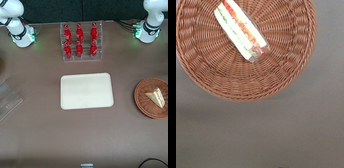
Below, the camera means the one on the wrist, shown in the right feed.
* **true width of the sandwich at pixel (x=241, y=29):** 5.3 centimetres
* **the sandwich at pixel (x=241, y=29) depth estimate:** 46.8 centimetres
